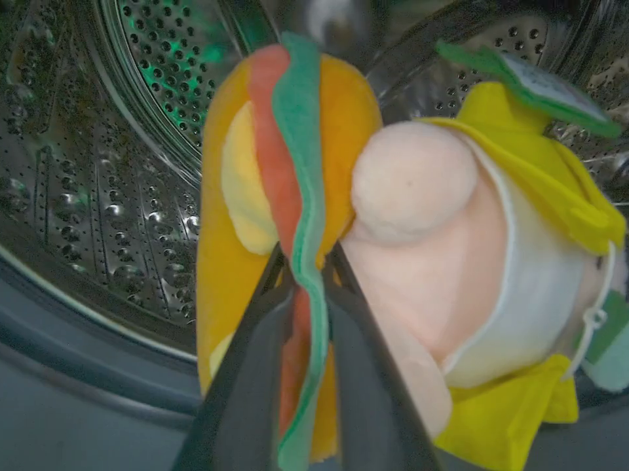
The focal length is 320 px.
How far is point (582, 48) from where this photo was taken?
31.2 cm

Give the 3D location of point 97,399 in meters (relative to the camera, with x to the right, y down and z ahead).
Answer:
(-0.098, 0.075, 0.143)

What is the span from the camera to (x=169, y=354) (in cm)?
17.6

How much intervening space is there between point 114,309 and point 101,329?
0.043 ft

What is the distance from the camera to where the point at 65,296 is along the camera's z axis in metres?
0.159

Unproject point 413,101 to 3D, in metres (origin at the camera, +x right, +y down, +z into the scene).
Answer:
(0.116, -0.157, 0.370)

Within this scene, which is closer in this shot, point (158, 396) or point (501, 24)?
point (158, 396)

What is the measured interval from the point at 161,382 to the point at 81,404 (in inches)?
1.42

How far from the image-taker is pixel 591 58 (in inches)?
11.97

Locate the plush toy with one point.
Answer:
(422, 261)

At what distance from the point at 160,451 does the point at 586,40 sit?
1.591ft

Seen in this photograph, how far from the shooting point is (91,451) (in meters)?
0.127

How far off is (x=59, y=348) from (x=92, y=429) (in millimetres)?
40

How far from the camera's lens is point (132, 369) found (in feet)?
0.532

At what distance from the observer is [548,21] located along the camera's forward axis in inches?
12.67

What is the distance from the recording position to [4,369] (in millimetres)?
125
